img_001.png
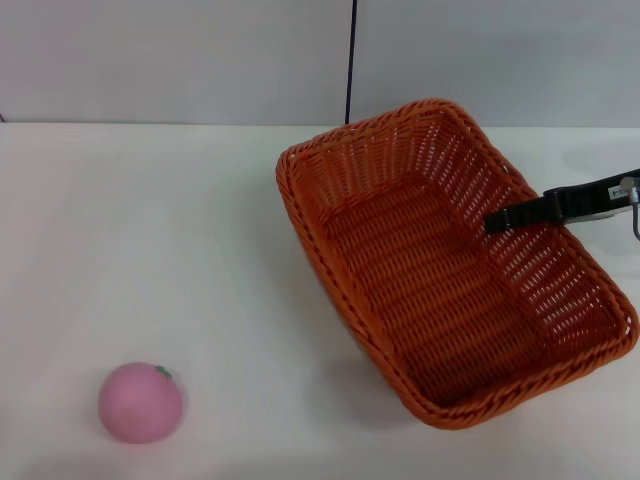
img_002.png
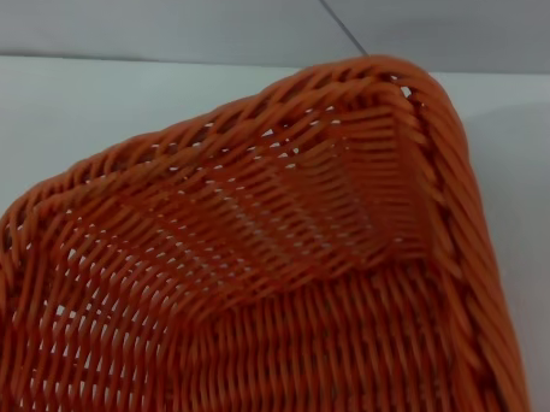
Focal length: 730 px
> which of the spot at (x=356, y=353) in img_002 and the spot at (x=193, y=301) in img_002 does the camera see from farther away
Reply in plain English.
Of the spot at (x=356, y=353) in img_002 and the spot at (x=193, y=301) in img_002, the more distant from the viewpoint is the spot at (x=193, y=301) in img_002.
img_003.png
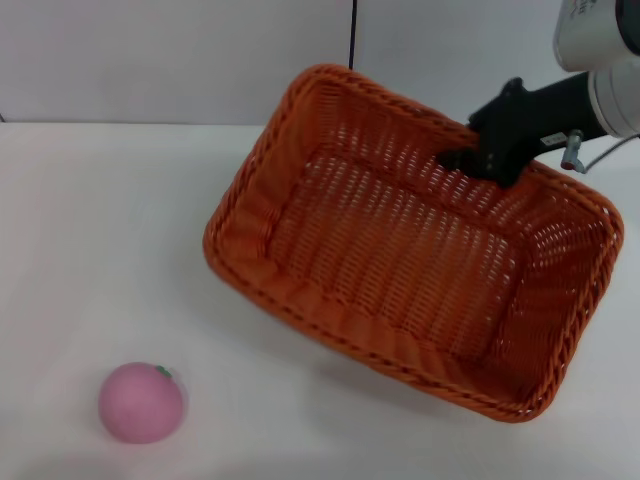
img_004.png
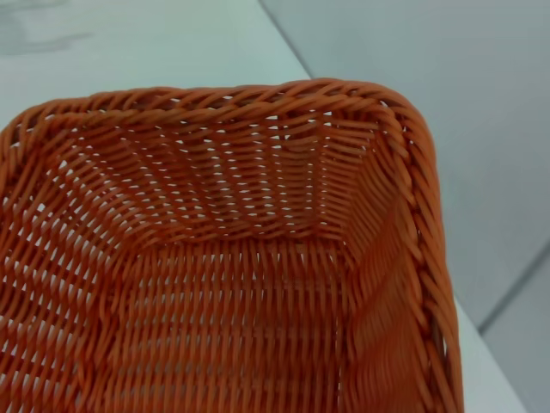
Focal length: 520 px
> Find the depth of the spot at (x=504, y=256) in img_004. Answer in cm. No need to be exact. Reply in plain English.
The camera depth at the spot at (x=504, y=256) in img_004 is 32 cm.
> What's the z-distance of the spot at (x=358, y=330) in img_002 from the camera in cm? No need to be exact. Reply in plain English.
The spot at (x=358, y=330) in img_002 lies at roughly 30 cm from the camera.
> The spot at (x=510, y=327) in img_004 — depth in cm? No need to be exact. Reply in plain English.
The spot at (x=510, y=327) in img_004 is at a depth of 33 cm.
